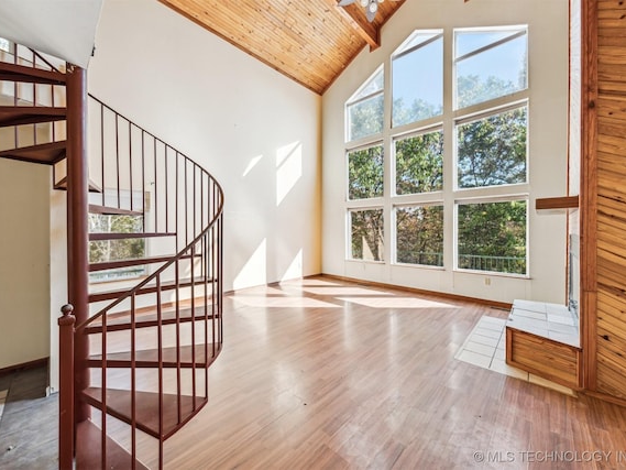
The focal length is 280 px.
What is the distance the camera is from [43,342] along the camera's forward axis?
3122 mm

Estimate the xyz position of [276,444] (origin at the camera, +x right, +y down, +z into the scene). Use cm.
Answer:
(-23, 135, 181)

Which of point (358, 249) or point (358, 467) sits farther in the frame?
point (358, 249)

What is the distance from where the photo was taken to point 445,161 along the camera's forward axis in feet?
17.2

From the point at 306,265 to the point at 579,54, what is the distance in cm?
598

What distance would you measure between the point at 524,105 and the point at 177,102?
579 cm

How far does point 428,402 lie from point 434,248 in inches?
149

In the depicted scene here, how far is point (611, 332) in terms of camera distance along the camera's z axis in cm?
212

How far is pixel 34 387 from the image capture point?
2657 millimetres

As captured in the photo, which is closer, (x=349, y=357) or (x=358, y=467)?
(x=358, y=467)

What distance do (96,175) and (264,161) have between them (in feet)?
10.2

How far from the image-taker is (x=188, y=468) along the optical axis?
1.65 m

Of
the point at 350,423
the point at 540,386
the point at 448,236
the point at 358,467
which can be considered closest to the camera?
the point at 358,467

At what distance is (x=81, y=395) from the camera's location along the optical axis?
2.04 metres

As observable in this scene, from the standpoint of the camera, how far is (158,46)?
4691mm

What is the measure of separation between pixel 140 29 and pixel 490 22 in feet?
19.1

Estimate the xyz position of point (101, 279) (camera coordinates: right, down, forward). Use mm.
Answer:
(-3000, 630, 4093)

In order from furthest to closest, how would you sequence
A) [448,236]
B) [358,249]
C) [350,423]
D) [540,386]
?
[358,249]
[448,236]
[540,386]
[350,423]

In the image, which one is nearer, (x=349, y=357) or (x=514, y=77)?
(x=349, y=357)

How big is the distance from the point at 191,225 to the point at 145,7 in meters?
3.51

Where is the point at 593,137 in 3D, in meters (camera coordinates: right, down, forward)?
(2.28, -0.79, 2.18)

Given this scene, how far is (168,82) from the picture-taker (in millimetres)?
4800

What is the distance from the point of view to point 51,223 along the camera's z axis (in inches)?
101
